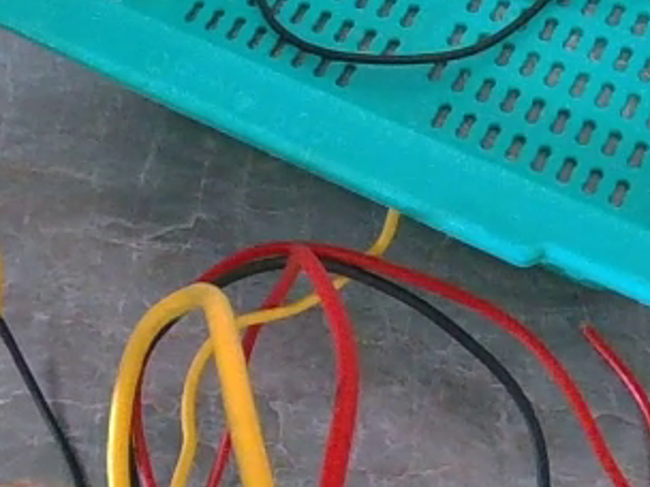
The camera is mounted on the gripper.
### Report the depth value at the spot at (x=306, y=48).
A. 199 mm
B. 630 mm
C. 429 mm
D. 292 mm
D

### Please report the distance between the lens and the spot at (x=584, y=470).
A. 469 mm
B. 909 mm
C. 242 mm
C

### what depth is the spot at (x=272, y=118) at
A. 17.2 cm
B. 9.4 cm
A

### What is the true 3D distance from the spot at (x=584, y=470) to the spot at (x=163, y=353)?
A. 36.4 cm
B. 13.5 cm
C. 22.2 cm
B

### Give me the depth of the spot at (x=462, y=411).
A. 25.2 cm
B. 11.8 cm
A

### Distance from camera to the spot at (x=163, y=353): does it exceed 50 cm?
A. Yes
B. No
B

